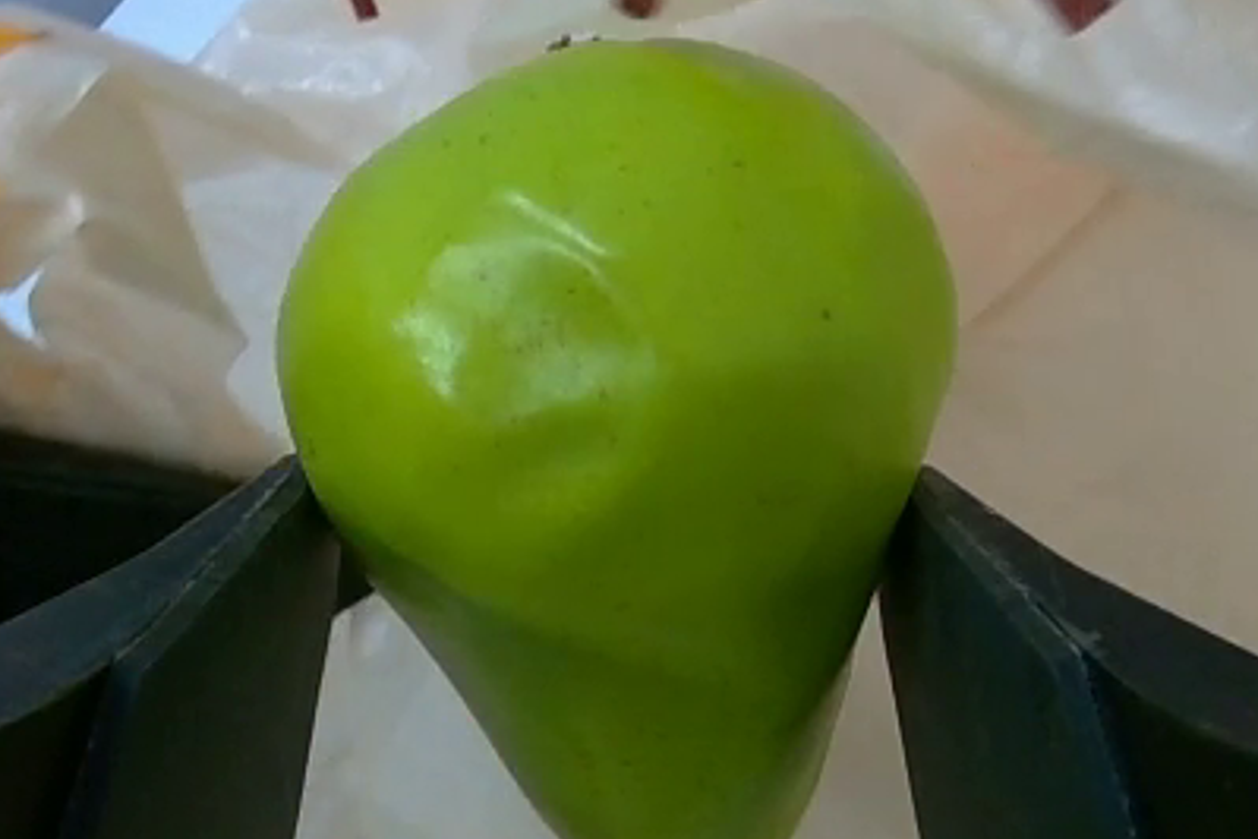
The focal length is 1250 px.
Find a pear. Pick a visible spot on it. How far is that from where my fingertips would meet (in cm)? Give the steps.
Where the fingertips would meet: pixel (607, 487), depth: about 14.9 cm
Pear: pixel (613, 335), depth: about 10.0 cm
Forward = object depth - fingertip depth = 10.0 - 14.9 = -4.9 cm
Right of the fingertips: about 0.0 cm
Down from the fingertips: about -1.9 cm
Total distance = sqrt(forward^2 + right^2 + down^2) = sqrt((-4.9)^2 + 0.0^2 + (-1.9)^2) = 5.3 cm
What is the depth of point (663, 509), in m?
0.103
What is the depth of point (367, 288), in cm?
10.8
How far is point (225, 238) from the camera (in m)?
0.171
